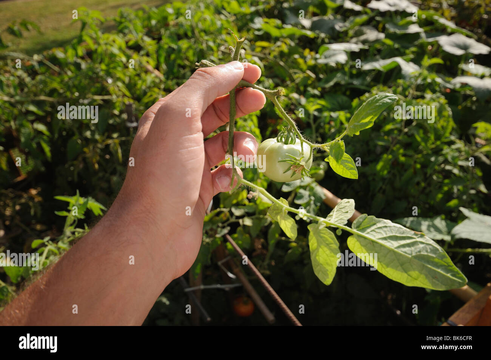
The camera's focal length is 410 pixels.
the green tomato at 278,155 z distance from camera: 11.6 inches.
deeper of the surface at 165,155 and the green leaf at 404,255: The surface at 165,155.
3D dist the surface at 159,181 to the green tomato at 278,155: 4.0 inches.
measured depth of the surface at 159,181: 13.1 inches.
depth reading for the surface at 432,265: 10.5 inches.
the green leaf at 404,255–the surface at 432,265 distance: 0.7 inches.
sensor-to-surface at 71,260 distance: 13.2 inches.
